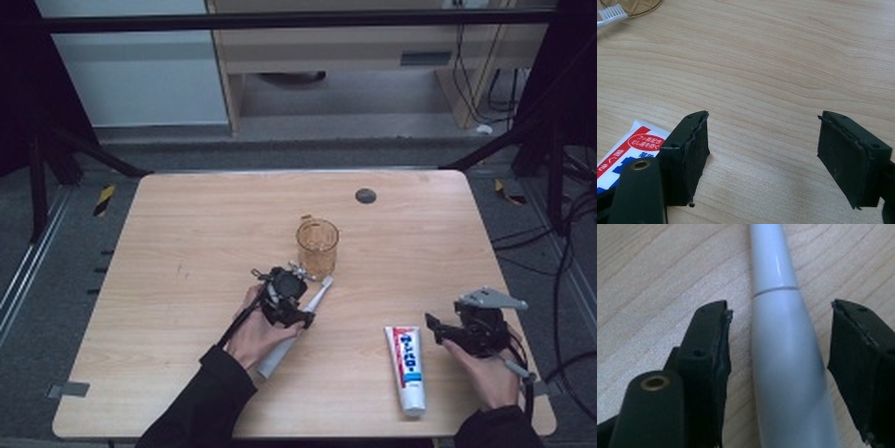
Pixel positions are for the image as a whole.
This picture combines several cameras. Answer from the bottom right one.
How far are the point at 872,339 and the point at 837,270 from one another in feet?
0.199

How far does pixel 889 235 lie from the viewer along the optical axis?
5.24 inches

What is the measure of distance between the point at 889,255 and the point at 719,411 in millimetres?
97

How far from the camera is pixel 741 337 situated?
0.414 ft

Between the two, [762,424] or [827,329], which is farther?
[827,329]

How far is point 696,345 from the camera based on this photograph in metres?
0.077

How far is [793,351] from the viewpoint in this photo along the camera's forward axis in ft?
0.294

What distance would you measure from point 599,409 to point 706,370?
6.9 cm

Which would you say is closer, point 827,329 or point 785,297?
point 785,297

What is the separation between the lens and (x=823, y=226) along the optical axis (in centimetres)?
13.2

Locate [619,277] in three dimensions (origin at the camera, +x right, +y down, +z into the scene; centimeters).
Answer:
(-4.8, -2.3, 12.7)

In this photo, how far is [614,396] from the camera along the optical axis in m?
0.122

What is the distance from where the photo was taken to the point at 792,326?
0.091 m

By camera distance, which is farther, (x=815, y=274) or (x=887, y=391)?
(x=815, y=274)

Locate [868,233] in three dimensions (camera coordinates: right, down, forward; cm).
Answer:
(4.9, -4.1, 13.3)

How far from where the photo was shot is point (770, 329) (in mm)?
92
